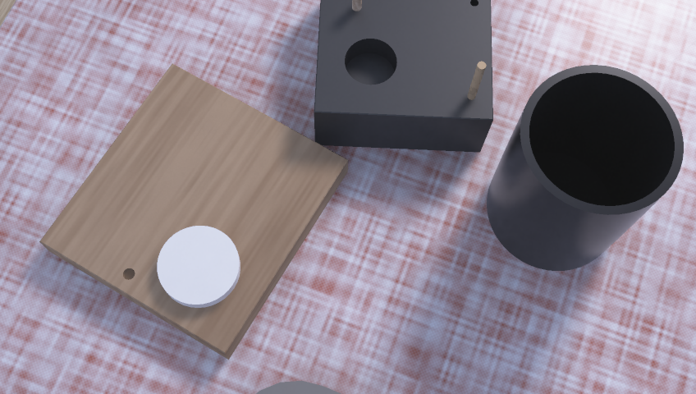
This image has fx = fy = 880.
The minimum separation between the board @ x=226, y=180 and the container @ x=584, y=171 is 7.9 cm.
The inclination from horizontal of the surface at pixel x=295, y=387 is 0°.
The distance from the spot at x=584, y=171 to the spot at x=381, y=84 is 12.9 cm.
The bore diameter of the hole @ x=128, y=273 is 0.6 cm.
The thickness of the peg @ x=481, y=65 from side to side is 0.4 cm.
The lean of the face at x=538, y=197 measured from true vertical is 0°.
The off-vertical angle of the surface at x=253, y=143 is 90°.
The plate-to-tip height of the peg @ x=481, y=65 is 3.4 cm.
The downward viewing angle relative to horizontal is 70°.
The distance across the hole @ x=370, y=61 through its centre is 2.8 cm.
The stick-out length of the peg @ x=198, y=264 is 0.7 cm.
